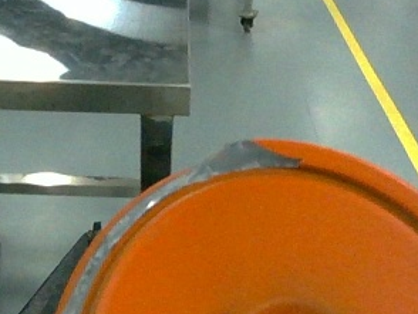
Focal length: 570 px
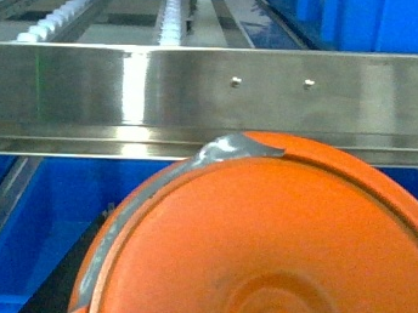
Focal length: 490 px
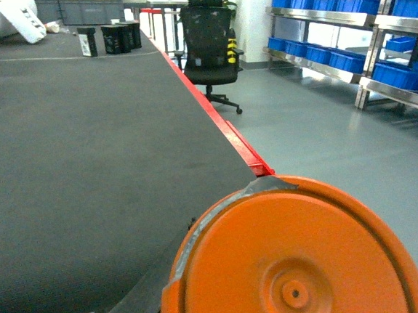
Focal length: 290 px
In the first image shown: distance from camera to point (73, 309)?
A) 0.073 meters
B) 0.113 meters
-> A)
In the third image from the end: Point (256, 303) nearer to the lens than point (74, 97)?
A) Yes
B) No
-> A)
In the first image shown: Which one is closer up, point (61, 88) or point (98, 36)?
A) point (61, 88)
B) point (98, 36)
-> A)
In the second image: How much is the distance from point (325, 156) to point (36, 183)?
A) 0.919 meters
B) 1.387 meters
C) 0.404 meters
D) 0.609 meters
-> A)
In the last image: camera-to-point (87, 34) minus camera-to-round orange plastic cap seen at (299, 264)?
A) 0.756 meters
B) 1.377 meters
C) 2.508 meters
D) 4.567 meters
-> B)
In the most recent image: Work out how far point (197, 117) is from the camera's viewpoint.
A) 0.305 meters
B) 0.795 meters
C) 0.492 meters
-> B)
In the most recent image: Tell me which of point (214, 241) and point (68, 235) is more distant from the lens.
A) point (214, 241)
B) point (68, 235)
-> B)
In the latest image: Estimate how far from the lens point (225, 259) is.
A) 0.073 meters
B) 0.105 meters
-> A)
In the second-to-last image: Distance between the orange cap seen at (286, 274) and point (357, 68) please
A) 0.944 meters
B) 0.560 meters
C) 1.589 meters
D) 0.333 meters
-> D)
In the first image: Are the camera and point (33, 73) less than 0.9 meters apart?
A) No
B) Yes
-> B)
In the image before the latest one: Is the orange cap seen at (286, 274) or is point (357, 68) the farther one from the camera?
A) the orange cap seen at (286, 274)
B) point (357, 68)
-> B)
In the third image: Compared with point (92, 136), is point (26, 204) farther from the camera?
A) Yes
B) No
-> B)
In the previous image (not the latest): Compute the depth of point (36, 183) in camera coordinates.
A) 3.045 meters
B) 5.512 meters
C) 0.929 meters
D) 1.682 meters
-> C)
